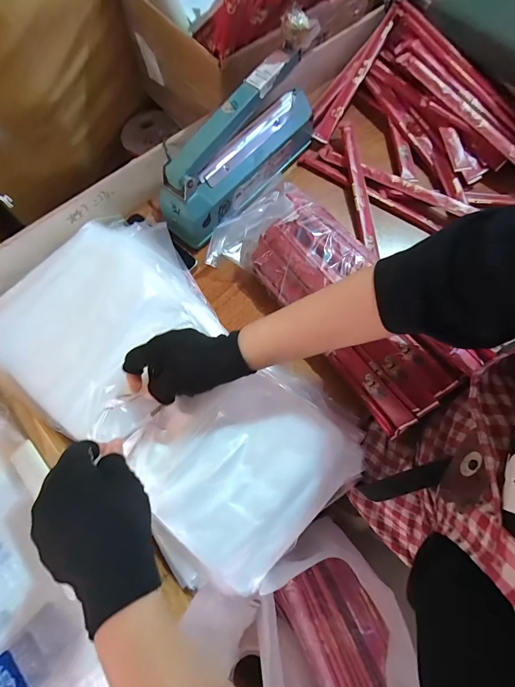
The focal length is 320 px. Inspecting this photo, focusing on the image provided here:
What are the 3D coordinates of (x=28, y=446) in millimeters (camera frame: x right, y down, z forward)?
(-268, 120, 378)

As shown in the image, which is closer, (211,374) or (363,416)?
(211,374)

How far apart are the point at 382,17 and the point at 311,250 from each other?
524 millimetres

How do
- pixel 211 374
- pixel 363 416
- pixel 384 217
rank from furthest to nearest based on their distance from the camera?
pixel 384 217 → pixel 363 416 → pixel 211 374

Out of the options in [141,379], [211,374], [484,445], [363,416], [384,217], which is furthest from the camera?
[384,217]

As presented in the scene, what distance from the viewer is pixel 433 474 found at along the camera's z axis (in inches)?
14.79

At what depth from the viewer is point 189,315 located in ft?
1.377

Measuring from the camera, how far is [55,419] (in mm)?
378

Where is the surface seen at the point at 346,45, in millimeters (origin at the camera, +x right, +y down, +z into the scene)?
(163, -545, 591)

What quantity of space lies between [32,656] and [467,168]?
0.968 m

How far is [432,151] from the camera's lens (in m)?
0.562

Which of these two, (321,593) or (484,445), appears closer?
(484,445)

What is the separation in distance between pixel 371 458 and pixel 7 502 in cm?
53.0

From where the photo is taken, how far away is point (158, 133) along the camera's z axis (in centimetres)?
67.5

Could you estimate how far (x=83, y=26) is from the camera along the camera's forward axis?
51.7 centimetres

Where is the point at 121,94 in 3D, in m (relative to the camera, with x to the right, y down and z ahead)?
(-0.267, -0.486, 0.631)

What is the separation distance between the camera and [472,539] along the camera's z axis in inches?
10.33

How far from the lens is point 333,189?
565mm

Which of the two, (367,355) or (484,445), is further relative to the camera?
(367,355)

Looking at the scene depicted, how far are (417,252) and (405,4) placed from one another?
0.593 metres

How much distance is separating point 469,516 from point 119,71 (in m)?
0.860

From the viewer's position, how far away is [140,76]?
63.7 centimetres

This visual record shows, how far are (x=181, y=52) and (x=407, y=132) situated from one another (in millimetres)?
401
